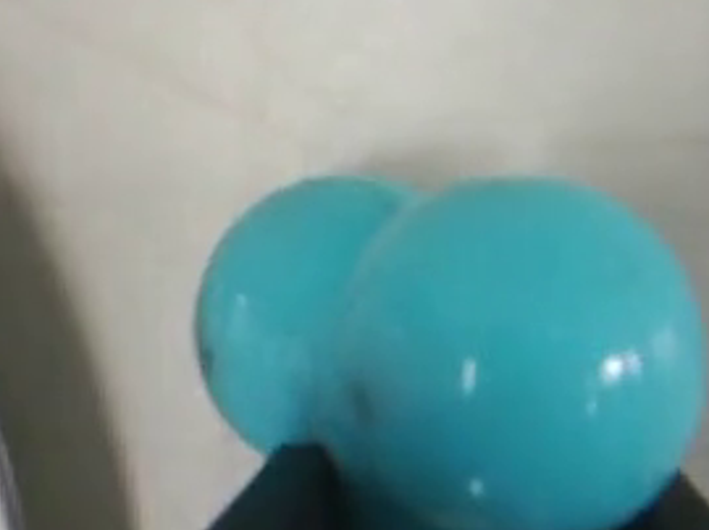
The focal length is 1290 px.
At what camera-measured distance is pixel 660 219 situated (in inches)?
5.38

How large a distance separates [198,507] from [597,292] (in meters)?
0.070

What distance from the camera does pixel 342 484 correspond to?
0.386 feet

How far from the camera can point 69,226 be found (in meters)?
0.154

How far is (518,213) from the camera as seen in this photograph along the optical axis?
0.356 ft

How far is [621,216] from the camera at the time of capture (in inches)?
4.36

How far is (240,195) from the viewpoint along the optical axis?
0.485 ft

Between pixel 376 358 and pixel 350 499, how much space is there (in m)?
0.015

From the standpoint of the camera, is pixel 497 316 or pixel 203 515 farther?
pixel 203 515

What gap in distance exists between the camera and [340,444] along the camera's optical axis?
116mm

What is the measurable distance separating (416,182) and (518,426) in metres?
0.047

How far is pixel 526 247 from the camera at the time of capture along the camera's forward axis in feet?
0.347

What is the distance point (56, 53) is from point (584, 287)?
0.245 ft

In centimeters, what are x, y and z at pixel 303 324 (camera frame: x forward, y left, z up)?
(12.4, 0.5, -0.6)

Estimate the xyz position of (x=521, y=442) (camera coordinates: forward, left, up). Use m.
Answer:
(0.101, -0.013, -0.014)

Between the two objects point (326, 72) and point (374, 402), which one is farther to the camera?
point (326, 72)

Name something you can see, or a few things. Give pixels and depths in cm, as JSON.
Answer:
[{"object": "bone", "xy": [515, 350], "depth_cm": 10.2}]
